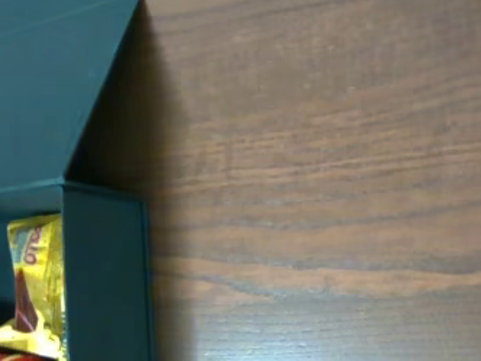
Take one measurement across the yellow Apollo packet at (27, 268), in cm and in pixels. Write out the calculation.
Real span ≈ 9.7 cm
Opposite edges: (25, 219), (31, 351)
Apparent span = √((31 - 25)² + (351 - 219)²) = 132 px
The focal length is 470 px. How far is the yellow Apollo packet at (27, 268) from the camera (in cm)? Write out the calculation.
Depth = focal length × real span / apparent span = 470 × 9.7 / 132 = 34.5 cm
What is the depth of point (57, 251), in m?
0.335
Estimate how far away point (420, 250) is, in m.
0.281
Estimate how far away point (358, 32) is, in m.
0.302
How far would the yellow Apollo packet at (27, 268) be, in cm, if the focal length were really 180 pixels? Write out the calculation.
Depth = focal length × real span / apparent span = 180 × 9.7 / 132 = 13.2 cm
